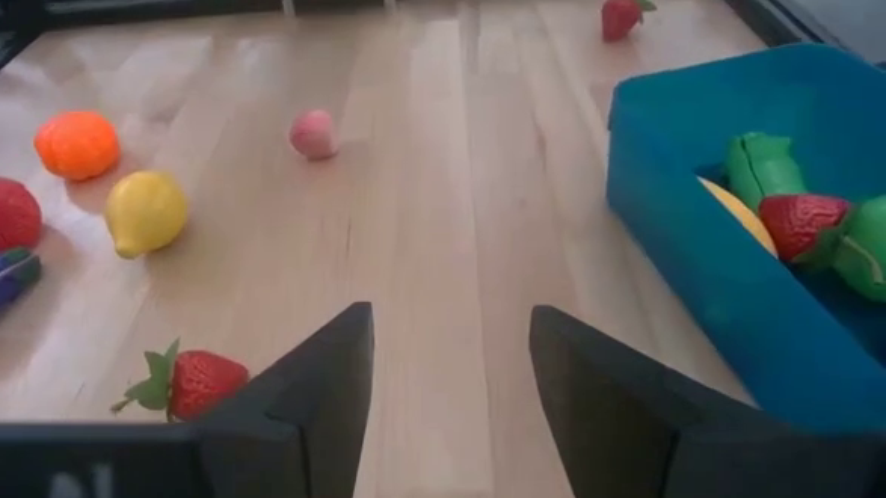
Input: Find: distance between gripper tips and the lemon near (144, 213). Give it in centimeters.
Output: 23.7
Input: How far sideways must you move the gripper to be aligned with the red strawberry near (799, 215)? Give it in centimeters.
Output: right: 16.4
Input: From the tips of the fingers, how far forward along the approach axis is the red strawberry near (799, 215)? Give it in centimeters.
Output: 11.2
